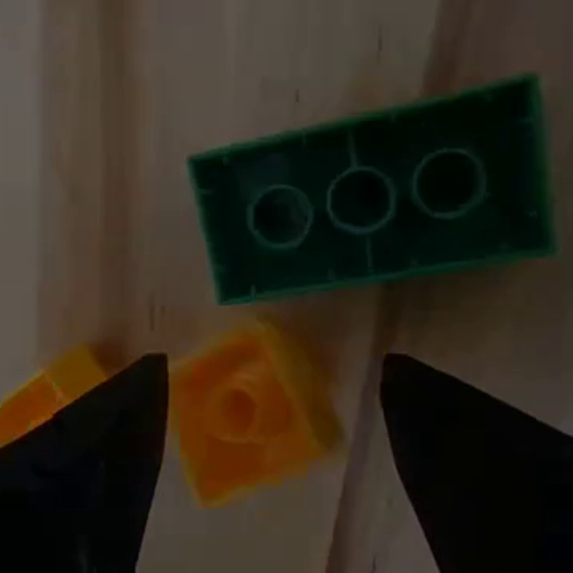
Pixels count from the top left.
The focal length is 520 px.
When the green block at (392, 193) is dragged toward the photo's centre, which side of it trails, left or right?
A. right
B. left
A
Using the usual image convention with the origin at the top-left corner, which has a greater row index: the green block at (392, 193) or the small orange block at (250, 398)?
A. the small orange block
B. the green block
A
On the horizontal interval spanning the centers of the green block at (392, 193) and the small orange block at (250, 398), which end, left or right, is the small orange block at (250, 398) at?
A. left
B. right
A
